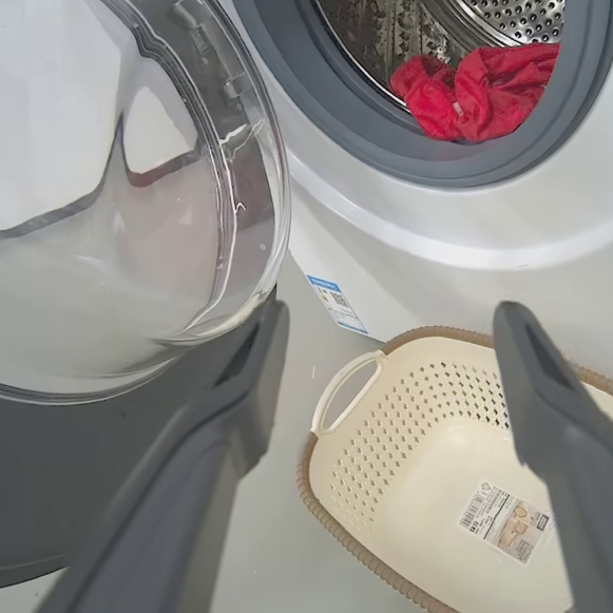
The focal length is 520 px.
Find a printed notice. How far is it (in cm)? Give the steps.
Pixel: (499, 516)
Edge pixels: (470, 499), (540, 541)
Span in pixels = sqrt((540 - 470)^2 + (541 - 499)^2) = 82 px
Actual span ≈ 8.2 cm
Depth = focal length * actual span / span in pixels = 520 * 8.2 / 82 = 52.0 cm
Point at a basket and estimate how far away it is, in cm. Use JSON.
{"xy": [420, 493], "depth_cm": 60.0}
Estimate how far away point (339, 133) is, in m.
0.517
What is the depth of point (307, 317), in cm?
92.2
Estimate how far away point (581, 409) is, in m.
0.078
